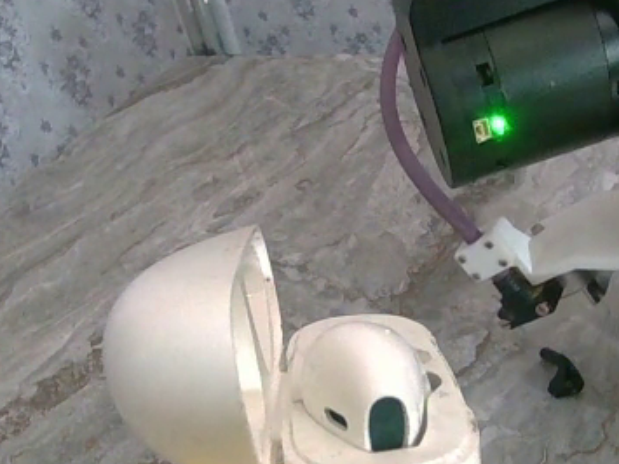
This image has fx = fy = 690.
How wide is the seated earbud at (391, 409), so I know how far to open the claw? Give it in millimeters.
Approximately 14 millimeters.
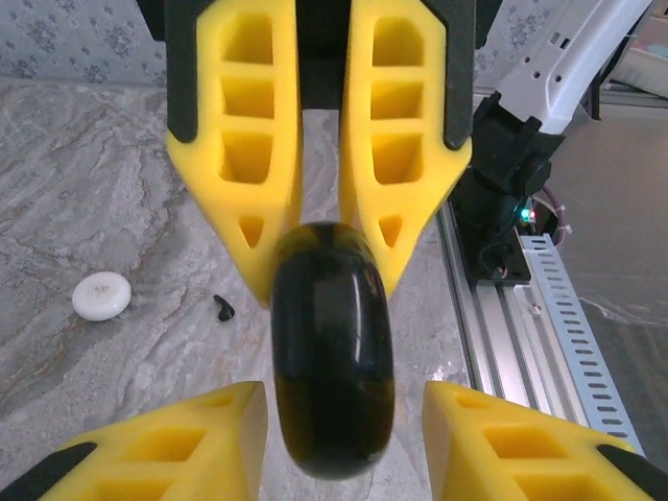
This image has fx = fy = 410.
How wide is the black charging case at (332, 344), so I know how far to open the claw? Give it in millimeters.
Approximately 19 millimeters.
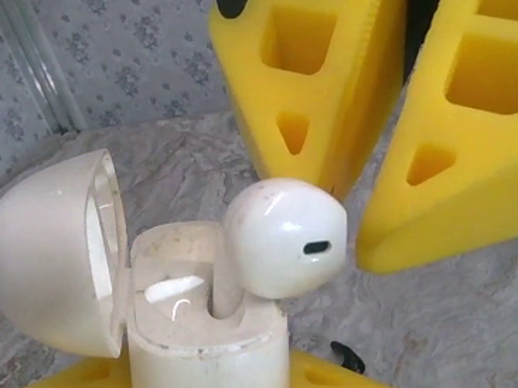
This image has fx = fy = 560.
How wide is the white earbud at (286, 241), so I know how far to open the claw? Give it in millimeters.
Approximately 15 millimeters.
